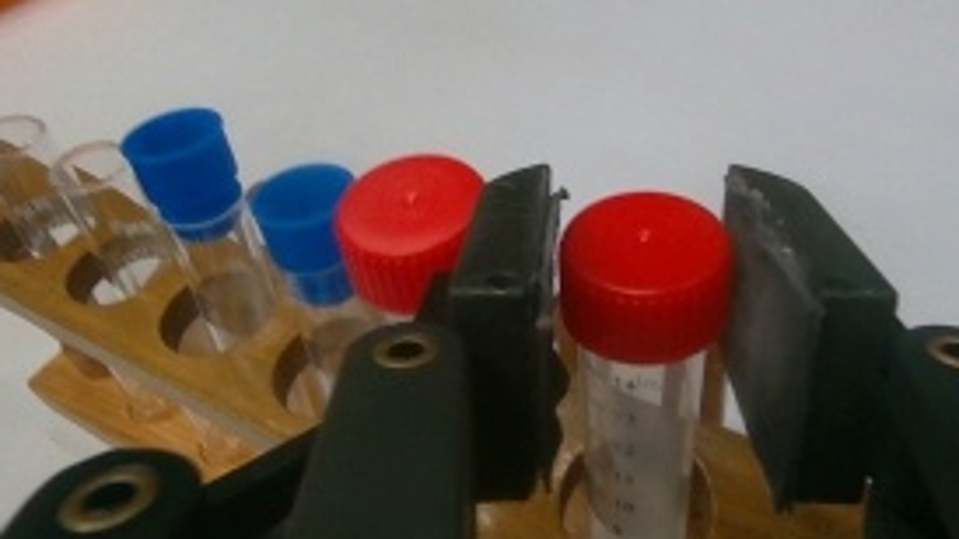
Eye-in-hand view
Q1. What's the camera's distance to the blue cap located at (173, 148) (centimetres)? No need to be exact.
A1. 13

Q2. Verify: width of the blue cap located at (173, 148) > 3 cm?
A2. No

